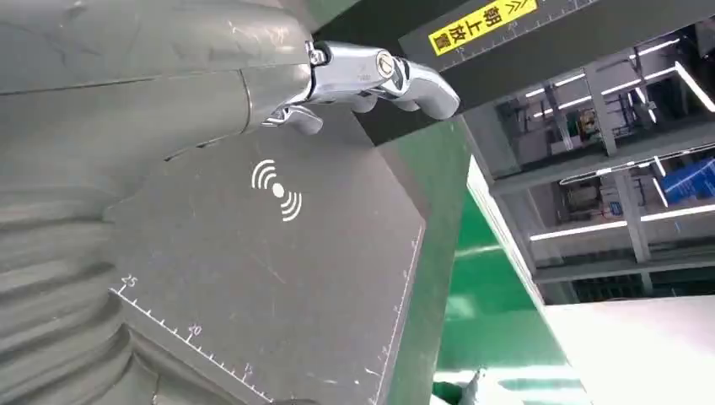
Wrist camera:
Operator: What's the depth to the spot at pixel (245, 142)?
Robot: Roughly 28.1cm.
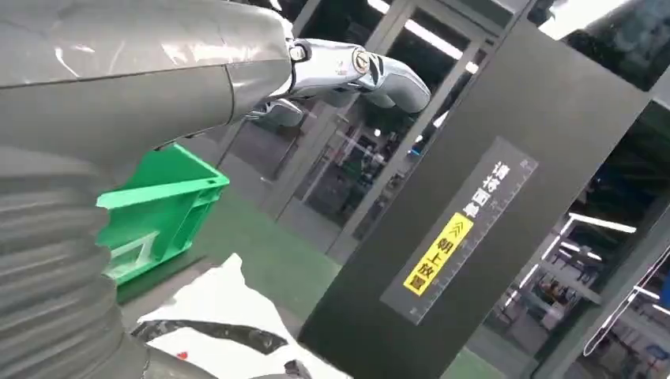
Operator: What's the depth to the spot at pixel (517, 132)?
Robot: Roughly 31.7cm.
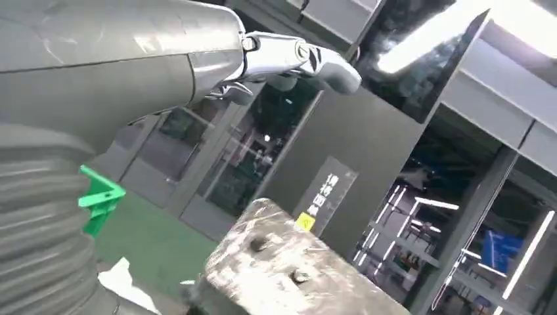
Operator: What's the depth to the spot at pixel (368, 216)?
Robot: Roughly 34.7cm.
